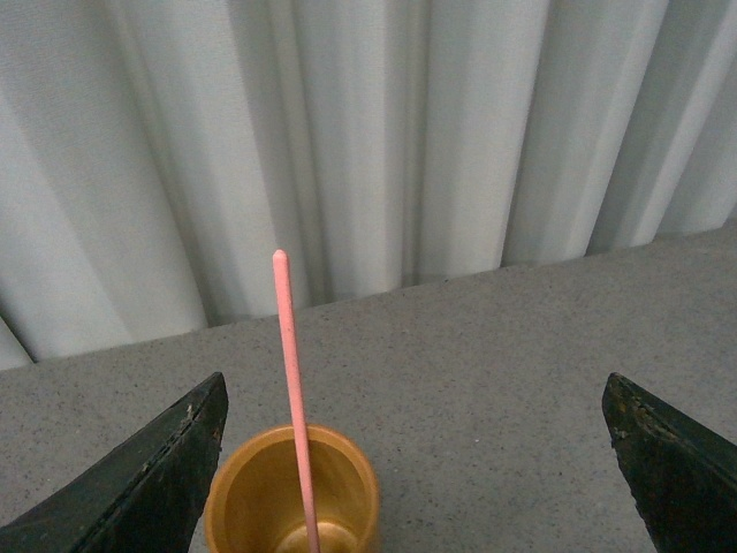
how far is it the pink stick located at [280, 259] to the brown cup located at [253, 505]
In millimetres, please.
137

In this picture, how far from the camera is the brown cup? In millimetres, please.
250

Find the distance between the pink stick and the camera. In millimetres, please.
222

